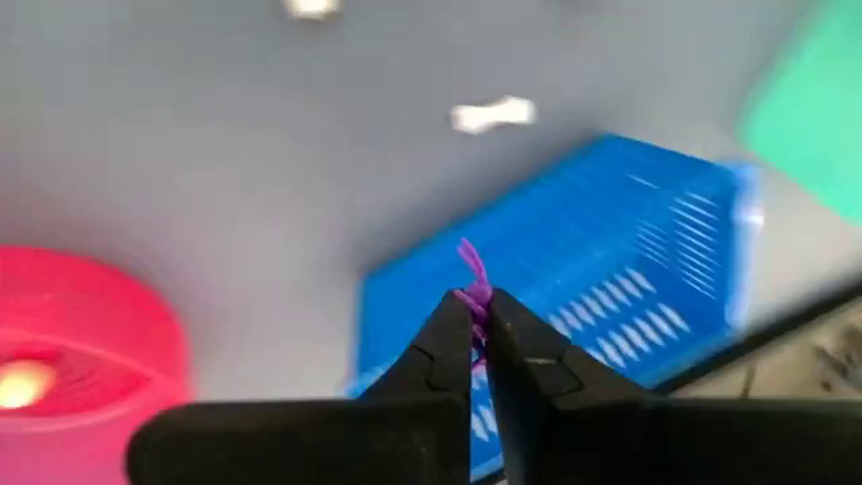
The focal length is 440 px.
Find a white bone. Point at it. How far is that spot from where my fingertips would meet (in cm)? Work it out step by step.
Where the fingertips would meet: pixel (471, 315), depth ≈ 10.9 cm
White bone: pixel (513, 109), depth ≈ 16.2 cm
Forward = object depth - fingertip depth = 16.2 - 10.9 = 5.3 cm
Right of the fingertips ≈ 2.1 cm
Down from the fingertips ≈ -6.7 cm
Straight-line distance = √(forward² + right² + down²) = √(5.3² + 2.1² + (-6.7)²) = 8.8 cm
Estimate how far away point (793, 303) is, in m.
0.348
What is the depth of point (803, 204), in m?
0.266
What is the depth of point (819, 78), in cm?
18.1
